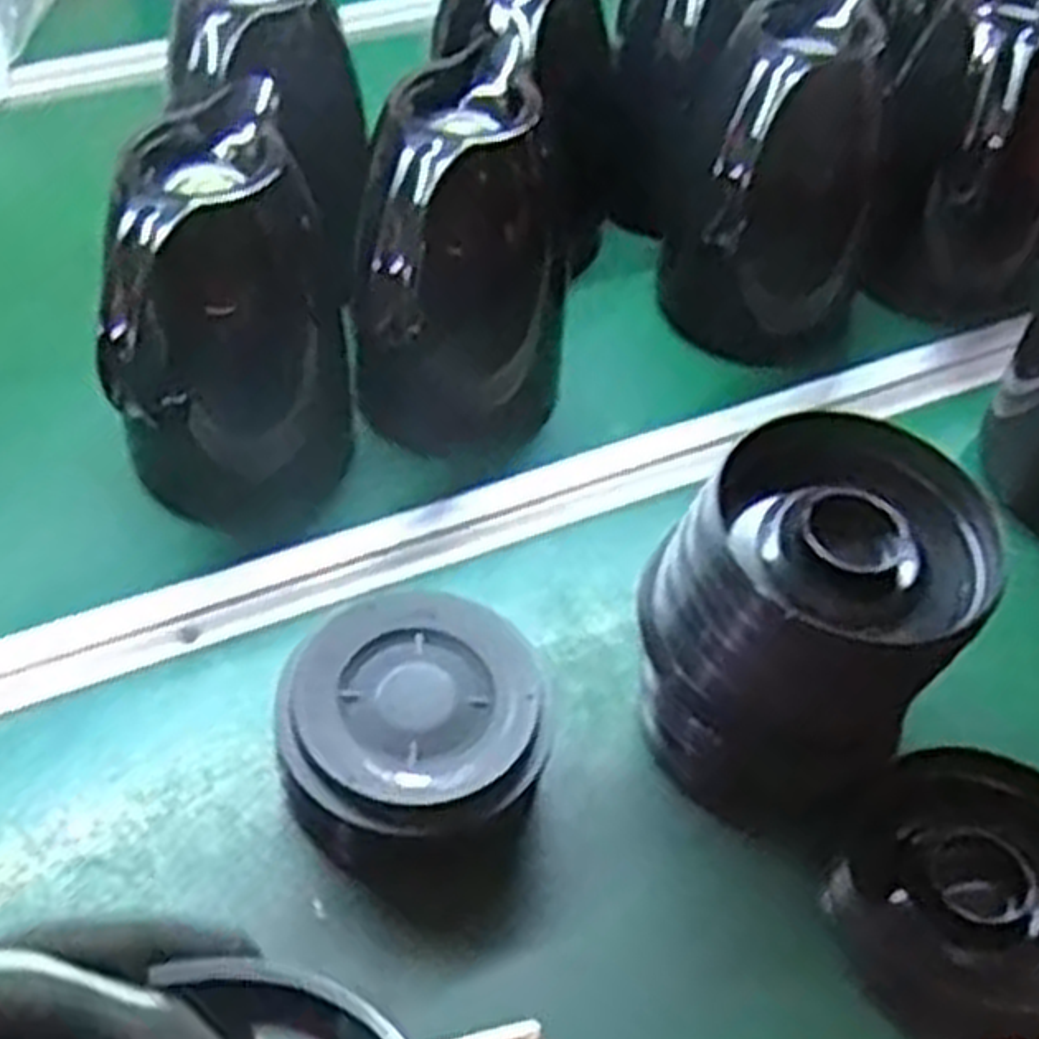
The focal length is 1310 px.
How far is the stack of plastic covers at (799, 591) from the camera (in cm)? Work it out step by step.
Edges: (930, 444), (687, 796)
Real span ≈ 19.3 cm
Span in the image = √((930 − 687)² + (796 − 444)²) = 428 px
Depth = focal length × real span ÷ span in the image = 1310 × 19.3 ÷ 428 = 59.1 cm
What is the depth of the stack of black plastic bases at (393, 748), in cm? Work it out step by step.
Edges: (392, 591), (392, 867)
Real span ≈ 12.7 cm
Span in the image = 867 − 591 = 276 px
Depth = focal length × real span ÷ span in the image = 1310 × 12.7 ÷ 276 = 60.3 cm
